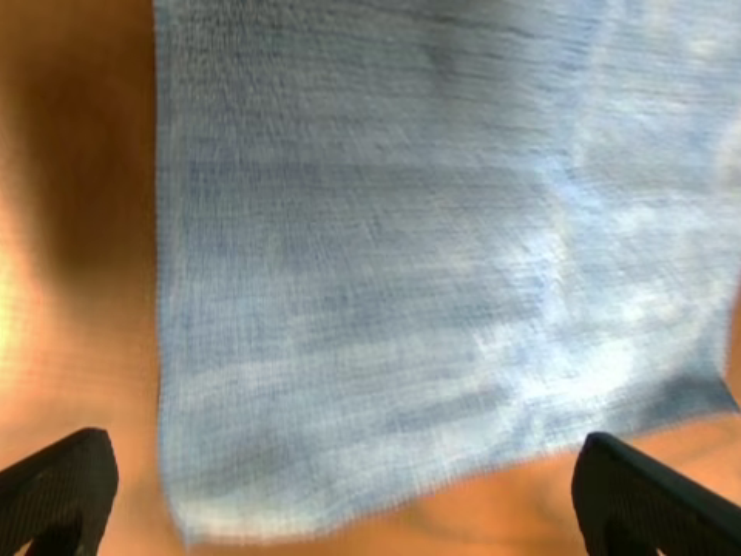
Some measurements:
The cloth seen at <468, 175>, left or right of the fingertips, and how much in cm? Positive means right.
Answer: +4.7
What's the approach-axis offset to the cloth seen at <468, 175> from the fingertips in cm?
Answer: 11.0
Identify whether the end effector should move up or down in the wrist image to point at the cloth seen at <468, 175>.
Answer: up
